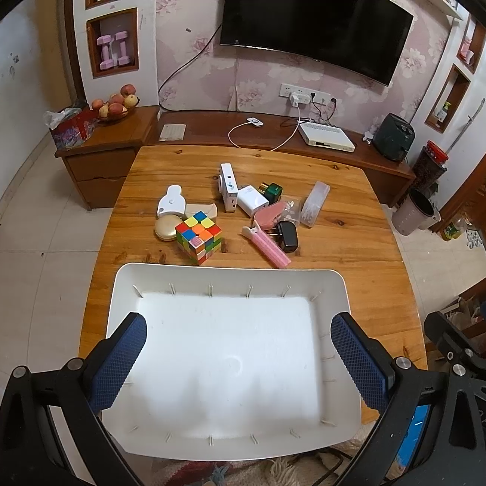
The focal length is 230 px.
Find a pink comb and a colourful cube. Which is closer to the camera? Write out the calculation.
Pink comb: at (268, 247), depth ≈ 39.5 cm
Colourful cube: at (199, 238), depth ≈ 35.0 cm
Compare the depths: 35.0 < 39.5
Answer: colourful cube
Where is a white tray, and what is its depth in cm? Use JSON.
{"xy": [232, 375], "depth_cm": 29.8}
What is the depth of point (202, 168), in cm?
51.4
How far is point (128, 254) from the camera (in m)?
0.38
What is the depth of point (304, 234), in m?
0.45
